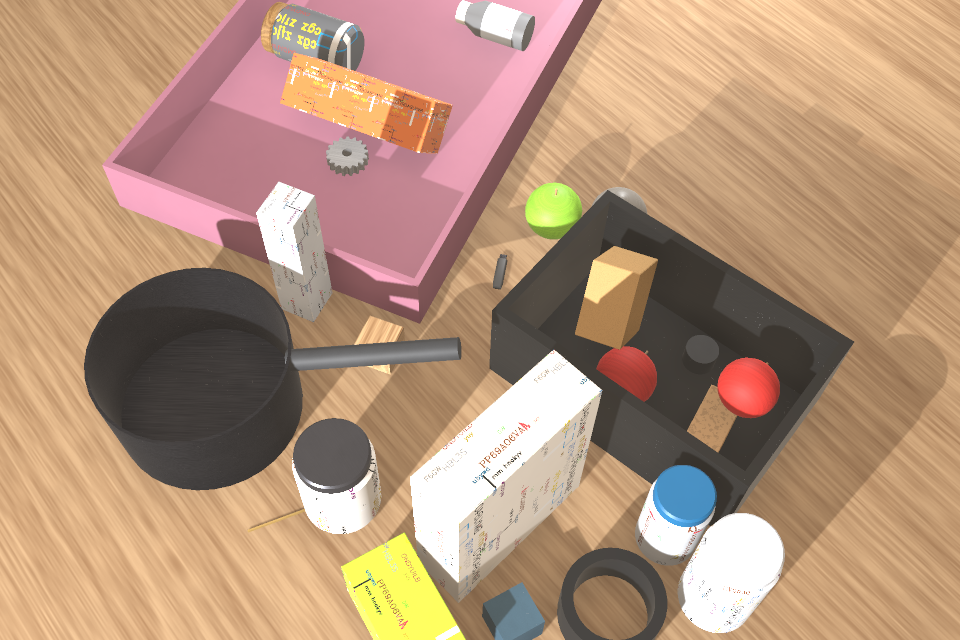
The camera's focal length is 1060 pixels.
What's nearer the camera in this picture, the cube at (x=513, y=615) or pixel (x=126, y=151)? Reply in plain English.
=> The closer one is the cube at (x=513, y=615).
What's nearer the camera in this picture, the box at (x=503, y=474) or the cap at (x=700, y=354)? Reply in plain English.
=> The closer one is the box.
What's nearer the camera in this picture, pixel (x=761, y=244) or pixel (x=698, y=505)? Reply in plain English.
=> The closer one is pixel (x=698, y=505).
What's nearer the camera in this picture, pixel (x=139, y=145) or pixel (x=656, y=429)? Reply in plain English.
=> The closer one is pixel (x=656, y=429).
What's nearer the camera in this picture, pixel (x=708, y=630) or pixel (x=182, y=339)? Reply in plain English.
=> The closer one is pixel (x=708, y=630).
How far would I have to move to get from the cap at (x=700, y=354) to the cube at (x=513, y=615) in a straight line? Reply in plain English.
=> Roughly 35.6 centimeters.
How far off is pixel (x=656, y=429) from the box at (x=503, y=474)? Reply in plain English.
=> Close to 20.3 centimeters.
